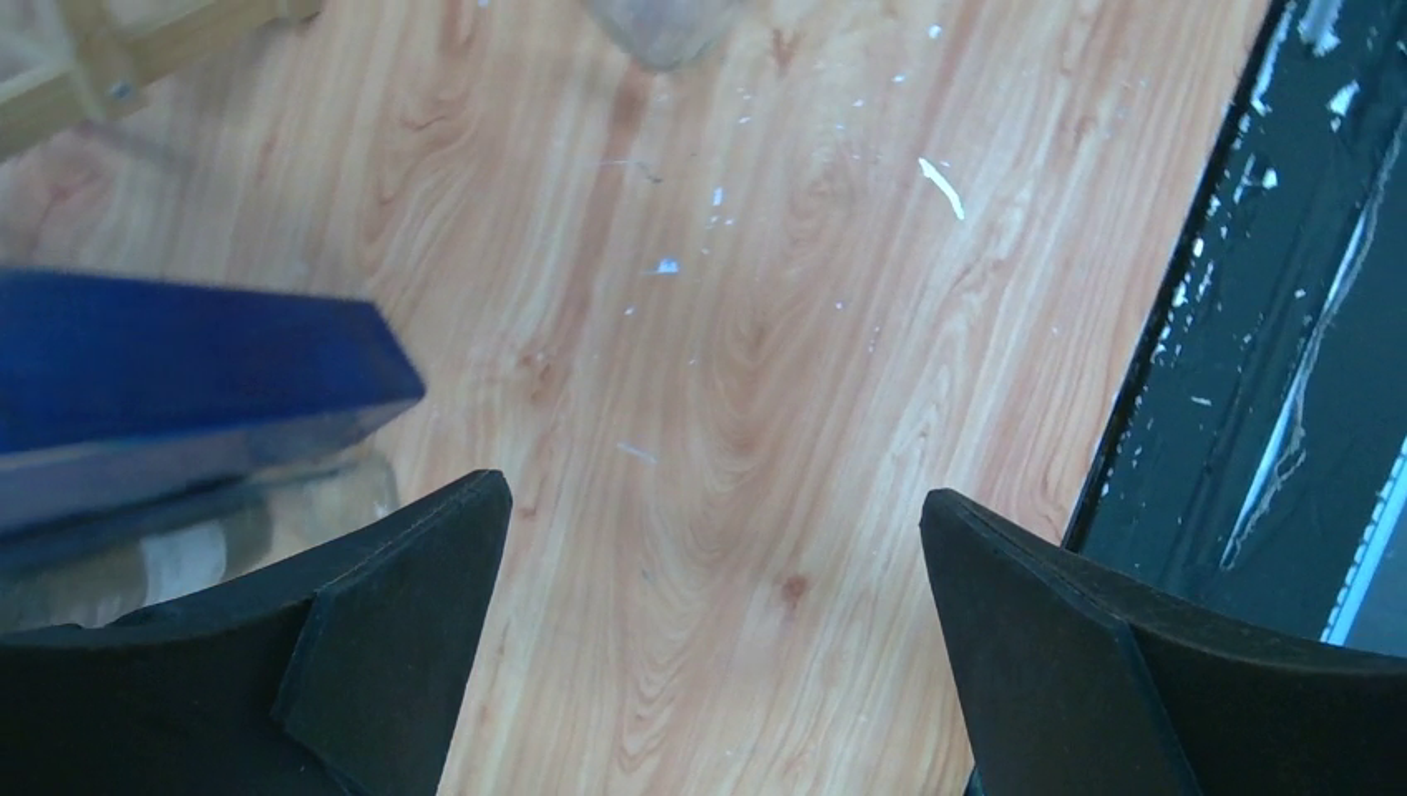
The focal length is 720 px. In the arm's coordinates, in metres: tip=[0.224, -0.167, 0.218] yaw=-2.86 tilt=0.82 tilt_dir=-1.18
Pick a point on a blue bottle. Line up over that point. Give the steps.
Blue bottle: pixel (181, 357)
Where the gripper would land: (766, 420)
Error right in the image ≈ -0.183 m
Error up in the image ≈ 0.027 m
Image right, in the arm's axes = (cos(yaw), sin(yaw)) = (cos(-2.86), sin(-2.86)) = (-0.961, -0.278)
Image up, in the arm's axes = (-sin(yaw), cos(yaw)) = (0.278, -0.961)
Move = error right * image right + error up * image up = -0.183 * (-0.961, -0.278) + 0.027 * (0.278, -0.961) = (0.183, 0.025) m
Target = tip + move = (0.224, -0.167) + (0.183, 0.025) = (0.407, -0.142) m
Distance to move = sqrt(0.183^2 + 0.025^2) = 0.185 m
Lined up before the move (within 0.02 m)? 0.185 >= 0.02, so no
